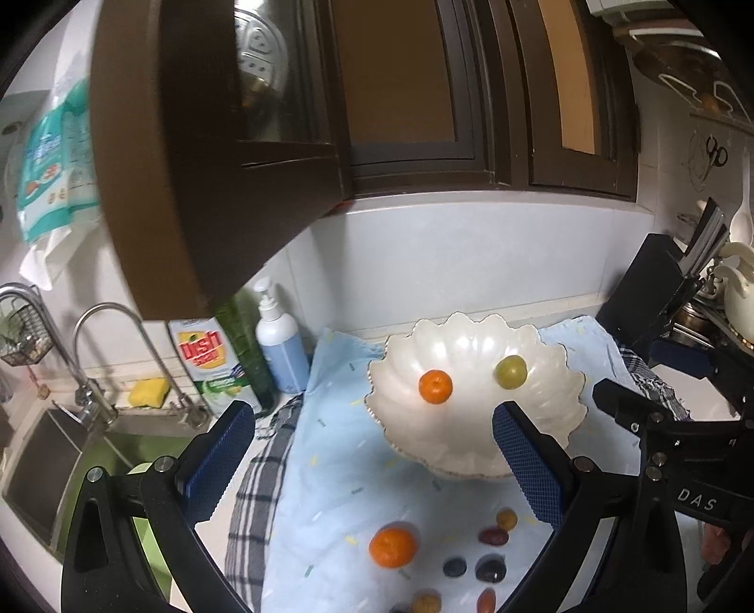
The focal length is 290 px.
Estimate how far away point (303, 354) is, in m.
0.411
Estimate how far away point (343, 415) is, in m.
0.392
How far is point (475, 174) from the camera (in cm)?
47.0
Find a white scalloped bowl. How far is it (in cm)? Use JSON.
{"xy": [448, 437], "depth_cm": 33.2}
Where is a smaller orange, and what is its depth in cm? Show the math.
Location: (436, 384)
Edges: (435, 369), (435, 404)
Size in the image = 404 - 369 = 35 px
Actual size ≈ 4.7 cm
Depth = focal length × actual size / size in the image = 290 × 4.7 / 35 = 38.9 cm
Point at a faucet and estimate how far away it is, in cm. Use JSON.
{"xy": [197, 416], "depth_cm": 40.9}
